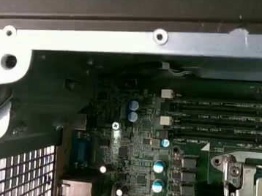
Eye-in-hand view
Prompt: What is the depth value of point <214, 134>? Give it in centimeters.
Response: 22.2 cm

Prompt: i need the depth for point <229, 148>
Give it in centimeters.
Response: 22.0 cm

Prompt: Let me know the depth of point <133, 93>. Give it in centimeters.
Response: 23.8 cm

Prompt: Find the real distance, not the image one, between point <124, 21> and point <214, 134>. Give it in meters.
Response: 0.158 m

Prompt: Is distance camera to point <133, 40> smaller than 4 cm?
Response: no

